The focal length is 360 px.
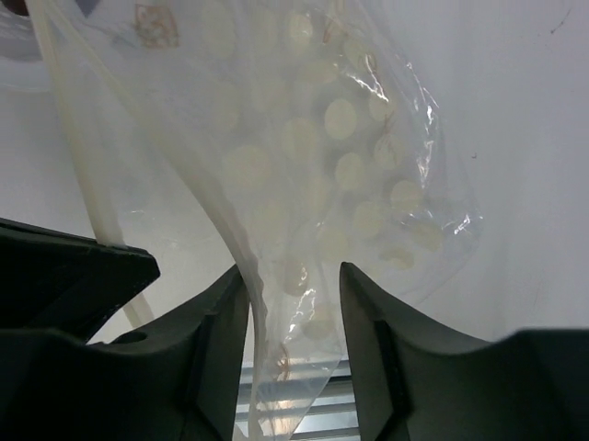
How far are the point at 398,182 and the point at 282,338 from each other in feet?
0.575

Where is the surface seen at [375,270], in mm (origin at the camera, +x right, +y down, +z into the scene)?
(71, 42, 329)

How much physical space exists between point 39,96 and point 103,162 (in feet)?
0.208

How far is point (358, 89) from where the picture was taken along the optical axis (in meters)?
0.292

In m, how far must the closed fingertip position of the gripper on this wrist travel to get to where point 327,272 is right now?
0.178

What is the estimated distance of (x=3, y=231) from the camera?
11.9 centimetres

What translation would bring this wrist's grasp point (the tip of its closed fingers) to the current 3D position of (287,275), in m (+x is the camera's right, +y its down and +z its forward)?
(-0.008, 0.025, 0.167)

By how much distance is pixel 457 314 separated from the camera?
353 mm

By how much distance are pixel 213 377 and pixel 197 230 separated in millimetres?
224

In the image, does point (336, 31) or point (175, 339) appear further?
point (336, 31)

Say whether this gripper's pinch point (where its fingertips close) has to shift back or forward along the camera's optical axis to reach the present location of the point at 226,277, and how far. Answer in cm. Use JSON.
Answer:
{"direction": "back", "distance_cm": 2.3}

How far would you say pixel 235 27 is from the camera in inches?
10.67

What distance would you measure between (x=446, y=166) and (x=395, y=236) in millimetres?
77

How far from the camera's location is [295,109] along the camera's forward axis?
29.0 cm

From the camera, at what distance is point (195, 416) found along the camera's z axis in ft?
0.246

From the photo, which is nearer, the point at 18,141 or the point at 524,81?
the point at 18,141

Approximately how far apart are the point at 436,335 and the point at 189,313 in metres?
0.059

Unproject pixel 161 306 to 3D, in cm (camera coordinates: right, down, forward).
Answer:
(-11.9, 7.1, 31.3)

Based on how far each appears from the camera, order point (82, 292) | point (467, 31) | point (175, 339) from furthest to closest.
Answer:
point (467, 31)
point (82, 292)
point (175, 339)

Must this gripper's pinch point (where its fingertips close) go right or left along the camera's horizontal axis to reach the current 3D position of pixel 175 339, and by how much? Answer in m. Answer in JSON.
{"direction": "left", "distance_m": 0.023}

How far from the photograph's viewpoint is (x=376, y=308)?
0.314 ft

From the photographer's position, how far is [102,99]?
0.271m

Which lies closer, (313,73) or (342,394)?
(313,73)

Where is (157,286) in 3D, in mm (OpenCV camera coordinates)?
(-121, 53, 308)

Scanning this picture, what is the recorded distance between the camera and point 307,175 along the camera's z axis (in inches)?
11.84

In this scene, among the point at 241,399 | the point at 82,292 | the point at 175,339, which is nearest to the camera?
the point at 175,339

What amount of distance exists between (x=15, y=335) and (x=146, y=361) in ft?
0.064
